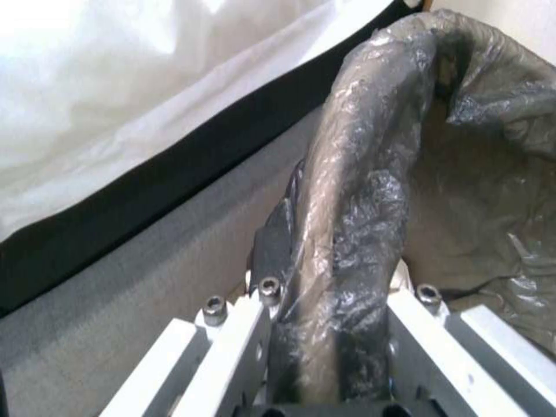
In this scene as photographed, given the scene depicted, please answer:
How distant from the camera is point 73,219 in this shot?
10.32 inches

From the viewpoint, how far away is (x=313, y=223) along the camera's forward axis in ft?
0.327

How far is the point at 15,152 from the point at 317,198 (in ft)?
0.551

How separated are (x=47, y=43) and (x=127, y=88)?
4.5cm

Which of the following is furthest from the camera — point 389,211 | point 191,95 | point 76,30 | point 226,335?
point 191,95

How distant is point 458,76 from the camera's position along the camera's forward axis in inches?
5.63

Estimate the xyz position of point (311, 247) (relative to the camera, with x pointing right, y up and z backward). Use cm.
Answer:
(1.2, -0.9, -9.7)

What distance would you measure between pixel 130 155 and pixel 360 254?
0.195 meters

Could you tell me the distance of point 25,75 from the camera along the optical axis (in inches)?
5.45

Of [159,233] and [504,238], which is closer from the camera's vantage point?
[504,238]

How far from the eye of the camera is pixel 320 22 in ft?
0.876

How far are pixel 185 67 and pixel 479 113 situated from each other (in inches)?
7.23

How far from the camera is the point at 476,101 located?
14.6 cm

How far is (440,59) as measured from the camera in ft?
0.450

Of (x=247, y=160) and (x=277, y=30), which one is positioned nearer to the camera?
(x=277, y=30)

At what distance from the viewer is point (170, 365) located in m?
0.077

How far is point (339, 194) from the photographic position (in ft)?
0.338

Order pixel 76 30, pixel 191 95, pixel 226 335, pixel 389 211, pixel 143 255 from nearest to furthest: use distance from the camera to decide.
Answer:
pixel 226 335 < pixel 389 211 < pixel 76 30 < pixel 191 95 < pixel 143 255

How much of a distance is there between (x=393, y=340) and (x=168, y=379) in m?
0.067

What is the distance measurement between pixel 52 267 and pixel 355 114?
30.9 centimetres

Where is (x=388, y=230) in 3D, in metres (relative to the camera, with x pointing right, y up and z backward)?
(0.041, -0.005, -0.106)

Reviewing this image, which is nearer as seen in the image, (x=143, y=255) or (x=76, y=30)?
(x=76, y=30)

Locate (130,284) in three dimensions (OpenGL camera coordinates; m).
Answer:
(-0.162, -0.059, -0.309)
